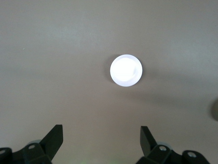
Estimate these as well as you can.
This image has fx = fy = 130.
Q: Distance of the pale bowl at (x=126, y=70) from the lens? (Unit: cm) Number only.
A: 52.2
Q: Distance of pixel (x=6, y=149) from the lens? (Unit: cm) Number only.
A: 10.4
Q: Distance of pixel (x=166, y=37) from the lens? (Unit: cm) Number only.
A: 50.6
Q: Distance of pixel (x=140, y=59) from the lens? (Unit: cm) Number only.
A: 53.1
